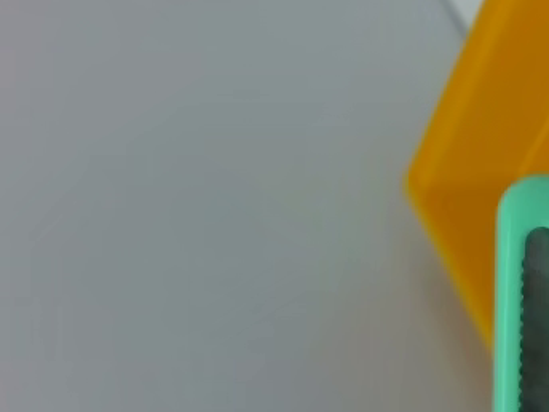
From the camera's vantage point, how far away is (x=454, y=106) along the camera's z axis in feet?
1.410

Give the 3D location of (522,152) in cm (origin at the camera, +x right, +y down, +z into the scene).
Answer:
(11.9, -2.6, 46.7)

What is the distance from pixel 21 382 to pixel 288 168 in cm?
18.4

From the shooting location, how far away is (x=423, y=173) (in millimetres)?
461

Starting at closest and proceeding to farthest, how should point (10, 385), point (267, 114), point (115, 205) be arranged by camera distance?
point (10, 385) → point (115, 205) → point (267, 114)

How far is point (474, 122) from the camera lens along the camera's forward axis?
1.438ft

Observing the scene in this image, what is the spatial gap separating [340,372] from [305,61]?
0.685 feet

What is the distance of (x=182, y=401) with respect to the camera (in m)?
0.426

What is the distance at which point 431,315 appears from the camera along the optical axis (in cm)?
48.3

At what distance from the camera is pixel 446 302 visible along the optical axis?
0.490m

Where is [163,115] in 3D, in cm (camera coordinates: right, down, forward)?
(-6.0, -4.9, 52.8)

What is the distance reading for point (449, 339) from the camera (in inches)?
18.76

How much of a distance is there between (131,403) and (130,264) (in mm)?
73

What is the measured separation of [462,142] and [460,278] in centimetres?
6.3

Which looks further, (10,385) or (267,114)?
(267,114)

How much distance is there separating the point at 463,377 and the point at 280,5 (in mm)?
266

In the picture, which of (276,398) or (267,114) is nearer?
(276,398)

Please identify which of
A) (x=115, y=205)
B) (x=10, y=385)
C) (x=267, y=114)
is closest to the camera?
(x=10, y=385)

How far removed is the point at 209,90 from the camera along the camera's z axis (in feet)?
1.795

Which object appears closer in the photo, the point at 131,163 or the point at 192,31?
the point at 131,163

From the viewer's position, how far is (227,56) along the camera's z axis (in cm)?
56.8

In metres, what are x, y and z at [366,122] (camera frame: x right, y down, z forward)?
(0.053, -0.048, 0.559)

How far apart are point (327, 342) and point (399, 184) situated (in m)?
0.115
